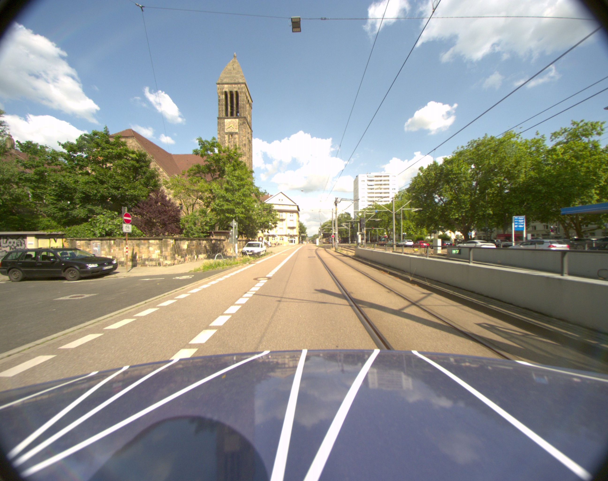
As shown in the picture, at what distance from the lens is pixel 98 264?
10.1 meters

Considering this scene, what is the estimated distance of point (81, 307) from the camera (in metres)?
5.97

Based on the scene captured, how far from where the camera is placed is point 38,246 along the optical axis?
14049mm

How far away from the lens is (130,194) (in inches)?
690

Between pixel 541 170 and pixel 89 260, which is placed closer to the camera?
pixel 89 260

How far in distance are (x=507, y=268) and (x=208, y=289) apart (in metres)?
15.7

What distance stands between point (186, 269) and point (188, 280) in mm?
3813

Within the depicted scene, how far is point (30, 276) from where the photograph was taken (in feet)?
31.4

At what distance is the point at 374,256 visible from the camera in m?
13.0

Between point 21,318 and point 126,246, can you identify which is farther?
point 126,246

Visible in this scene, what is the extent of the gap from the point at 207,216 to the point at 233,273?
42.0 feet

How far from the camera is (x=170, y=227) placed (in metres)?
19.5

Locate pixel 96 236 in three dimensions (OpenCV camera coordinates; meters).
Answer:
(-13.95, -0.42, 14.29)

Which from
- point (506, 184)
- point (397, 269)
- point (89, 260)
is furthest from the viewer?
point (506, 184)

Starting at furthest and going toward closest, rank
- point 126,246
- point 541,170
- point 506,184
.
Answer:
1. point 506,184
2. point 541,170
3. point 126,246

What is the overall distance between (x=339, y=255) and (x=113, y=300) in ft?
57.7

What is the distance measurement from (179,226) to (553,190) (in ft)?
178

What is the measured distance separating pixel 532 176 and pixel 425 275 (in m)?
46.7

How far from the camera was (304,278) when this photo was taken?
939 centimetres

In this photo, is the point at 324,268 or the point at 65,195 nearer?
the point at 324,268

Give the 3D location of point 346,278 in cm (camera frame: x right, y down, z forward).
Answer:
(177, 152, 922)

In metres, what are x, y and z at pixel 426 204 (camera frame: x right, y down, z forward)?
(24.77, -7.70, 43.51)

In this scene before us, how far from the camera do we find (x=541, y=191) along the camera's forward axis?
3457 cm
